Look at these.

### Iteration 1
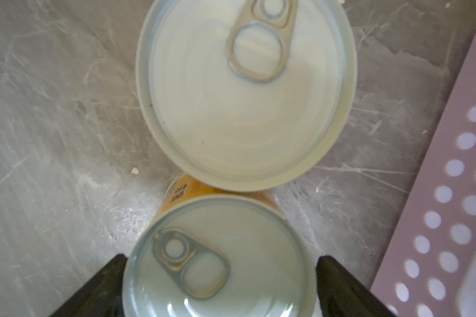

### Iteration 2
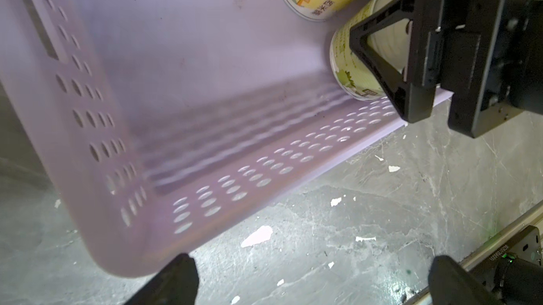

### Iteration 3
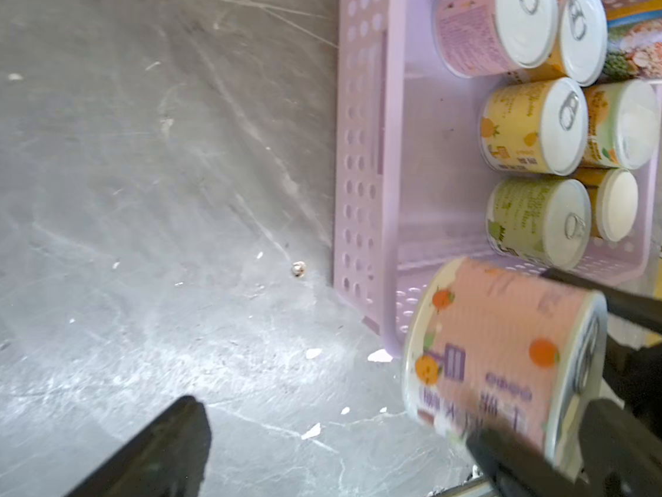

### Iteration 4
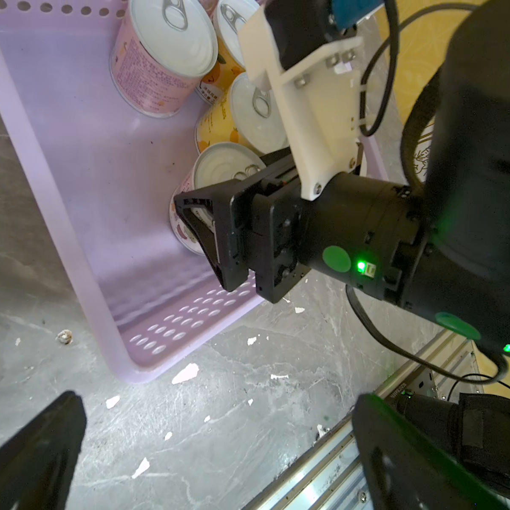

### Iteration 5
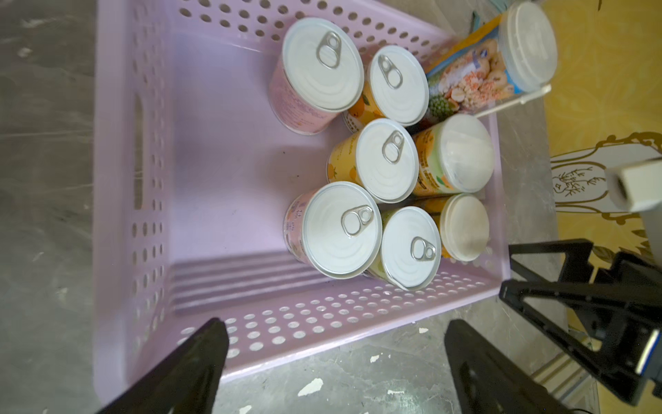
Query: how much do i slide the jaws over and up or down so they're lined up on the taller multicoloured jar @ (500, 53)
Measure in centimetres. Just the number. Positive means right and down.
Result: [13.7, -10.3]
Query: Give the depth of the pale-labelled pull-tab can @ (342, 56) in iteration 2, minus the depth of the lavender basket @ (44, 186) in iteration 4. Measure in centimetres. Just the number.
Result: 8.2
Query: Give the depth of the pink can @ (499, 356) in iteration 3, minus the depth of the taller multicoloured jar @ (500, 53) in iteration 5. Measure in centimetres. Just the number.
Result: -4.4
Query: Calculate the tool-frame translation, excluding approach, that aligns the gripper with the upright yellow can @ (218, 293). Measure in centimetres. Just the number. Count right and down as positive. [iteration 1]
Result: [-0.1, 0.1]
